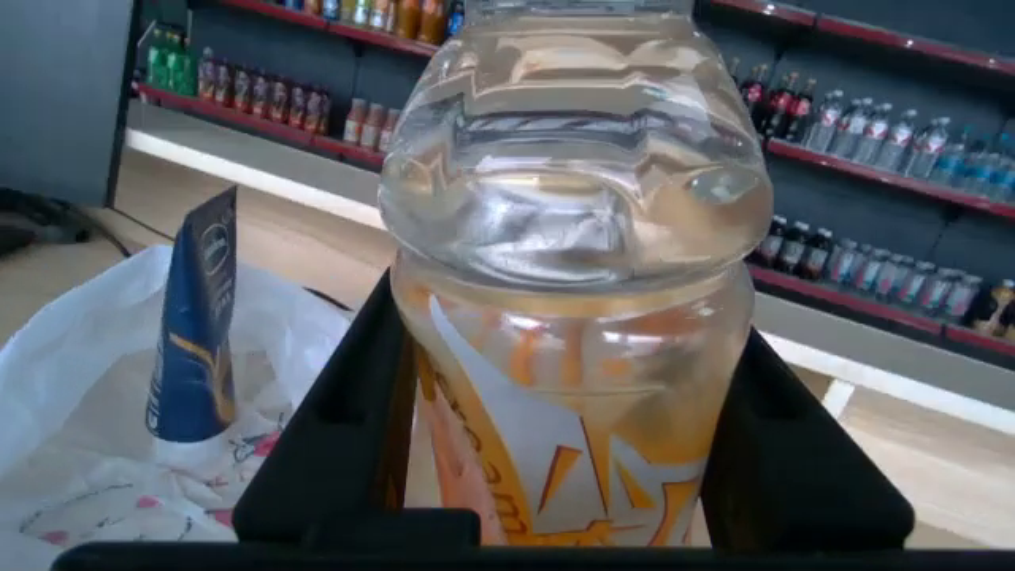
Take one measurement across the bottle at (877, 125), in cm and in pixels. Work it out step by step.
True span ≈ 19.1 cm
Opposite edges: (861, 162), (888, 103)
Apparent span = √((888 − 861)² + (162 − 103)²) = 65 px
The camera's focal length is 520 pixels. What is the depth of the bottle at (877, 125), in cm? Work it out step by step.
Depth = focal length × true span ÷ apparent span = 520 × 19.1 ÷ 65 = 152.8 cm
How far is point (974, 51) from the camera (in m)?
1.407
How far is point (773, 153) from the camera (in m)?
1.628
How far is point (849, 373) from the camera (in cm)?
42.5
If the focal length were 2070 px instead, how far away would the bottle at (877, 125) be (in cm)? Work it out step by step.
Depth = focal length × true span ÷ apparent span = 2070 × 19.1 ÷ 65 = 608.3 cm
